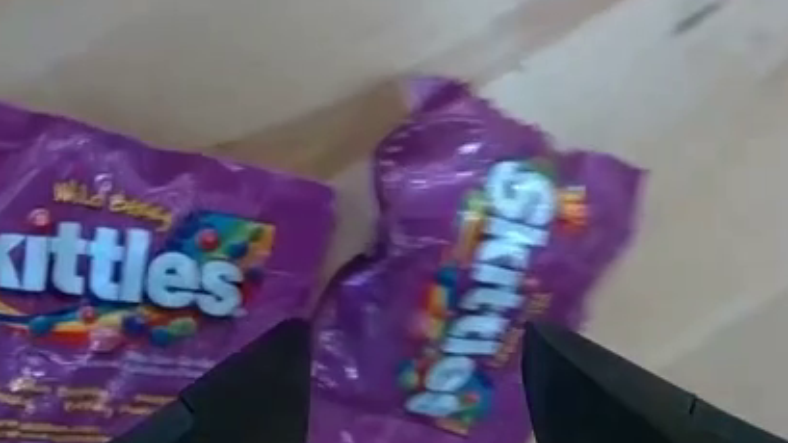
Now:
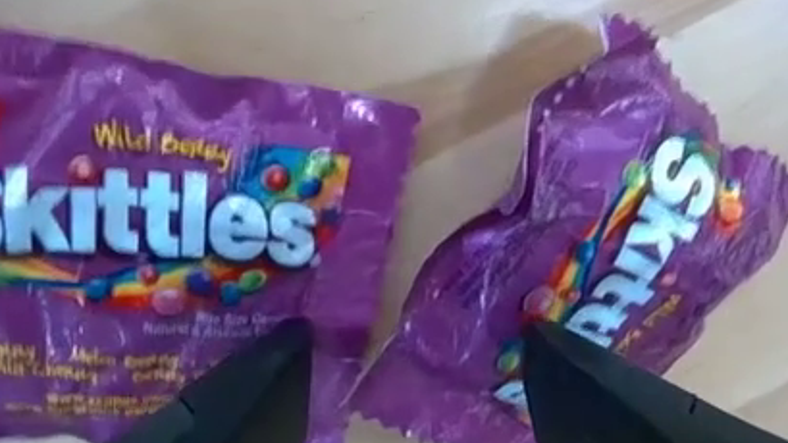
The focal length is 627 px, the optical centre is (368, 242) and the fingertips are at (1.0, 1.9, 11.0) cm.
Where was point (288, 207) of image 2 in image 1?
[217, 264]
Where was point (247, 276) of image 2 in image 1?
[177, 322]
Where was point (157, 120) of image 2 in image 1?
[110, 183]
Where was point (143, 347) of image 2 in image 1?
[77, 379]
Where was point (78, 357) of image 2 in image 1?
[16, 384]
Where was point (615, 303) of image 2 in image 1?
[489, 311]
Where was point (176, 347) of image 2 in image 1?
[106, 381]
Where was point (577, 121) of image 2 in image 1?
[415, 164]
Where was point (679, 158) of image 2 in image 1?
[512, 178]
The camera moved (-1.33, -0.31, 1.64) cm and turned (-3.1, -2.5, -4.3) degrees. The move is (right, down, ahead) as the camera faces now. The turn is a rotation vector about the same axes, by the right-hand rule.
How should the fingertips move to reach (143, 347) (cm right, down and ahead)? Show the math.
Match in image 1: (77, 379)
Lens distortion: small
With the camera's turn undone = (77, 379) rotated by (3.1, 2.5, 4.3) degrees = (104, 321)
Shift in x = 104 - 143 = -39 px
Pixels from centre = 104 - 368 = -264 px
Depth = (focal length * move right - pixels from centre * move ahead) / shift = (627 * (-1.33) - (-264) * 1.64) / (-39) = (-833.91 - (-432.96)) / (-39) = -400.95 / (-39) = 10.3 cm
Right of the camera = (x - centre x) * depth / focal length = (143 - 368) * 10.3 / 627 = -3.7 cm
Down from the camera = (y - centre y) * depth / focal length = (347 - 242) * 10.3 / 627 = 1.7 cm
Offset = (right, down, depth) - fingertips = (-3.7, 1.7, 10.3) - (1.0, 1.9, 11.0) = (-4.7, -0.2, -0.7) cm
Is that point where the fingertips would close? maybe
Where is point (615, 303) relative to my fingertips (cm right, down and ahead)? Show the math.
Match in image 1: (489, 311)
Lens distortion: small
With the camera's turn undone = (489, 311) rotated by (3.1, 2.5, 4.3) degrees = (513, 287)
Shift in x = 513 - 615 = -102 px
Pixels from centre = 513 - 368 = 145 px
Depth = (focal length * move right - pixels from centre * move ahead) / shift = (627 * (-1.33) - 145 * 1.64) / (-102) = (-833.91 - 237.8) / (-102) = -1071.71 / (-102) = 10.5 cm
Right of the camera = (x - centre x) * depth / focal length = (615 - 368) * 10.5 / 627 = 4.1 cm
Down from the camera = (y - centre y) * depth / focal length = (303 - 242) * 10.5 / 627 = 1.0 cm
Offset = (right, down, depth) - fingertips = (4.1, 1.0, 10.5) - (1.0, 1.9, 11.0) = (3.1, -0.9, -0.5) cm
Is that point where the fingertips would close? maybe
